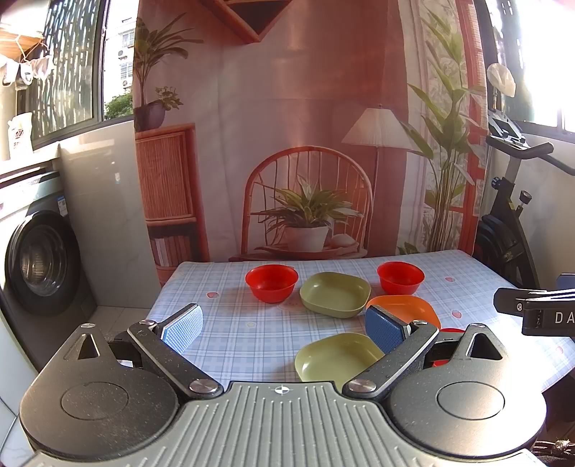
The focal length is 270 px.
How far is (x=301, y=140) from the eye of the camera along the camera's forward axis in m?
0.731

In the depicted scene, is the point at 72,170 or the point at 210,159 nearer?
the point at 210,159

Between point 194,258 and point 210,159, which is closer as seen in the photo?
point 210,159

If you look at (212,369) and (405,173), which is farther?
(405,173)

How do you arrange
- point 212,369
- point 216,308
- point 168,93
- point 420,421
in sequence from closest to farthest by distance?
1. point 420,421
2. point 212,369
3. point 216,308
4. point 168,93

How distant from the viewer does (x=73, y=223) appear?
1130 mm

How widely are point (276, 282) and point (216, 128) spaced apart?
0.461 meters

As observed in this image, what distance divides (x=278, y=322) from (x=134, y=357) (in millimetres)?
447

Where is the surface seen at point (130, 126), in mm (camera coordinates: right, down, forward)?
(-687, -523, 992)

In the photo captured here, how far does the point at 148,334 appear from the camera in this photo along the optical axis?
8.4 centimetres

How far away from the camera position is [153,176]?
73.9cm

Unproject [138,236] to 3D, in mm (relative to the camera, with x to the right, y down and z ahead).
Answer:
(-714, -32, 1198)

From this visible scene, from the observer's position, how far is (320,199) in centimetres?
80.7

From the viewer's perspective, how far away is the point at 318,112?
2.301ft

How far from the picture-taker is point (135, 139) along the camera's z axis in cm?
69.4

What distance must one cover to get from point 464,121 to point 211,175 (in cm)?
88.2

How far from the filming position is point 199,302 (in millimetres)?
576

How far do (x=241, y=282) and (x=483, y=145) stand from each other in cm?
97.7

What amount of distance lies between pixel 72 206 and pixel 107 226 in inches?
10.03

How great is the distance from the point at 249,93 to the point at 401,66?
48.4 cm

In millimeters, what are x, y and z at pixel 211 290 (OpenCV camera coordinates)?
(-170, 115, 629)

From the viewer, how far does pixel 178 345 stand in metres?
0.110

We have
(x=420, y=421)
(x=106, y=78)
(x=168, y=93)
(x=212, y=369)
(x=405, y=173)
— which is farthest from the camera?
(x=106, y=78)
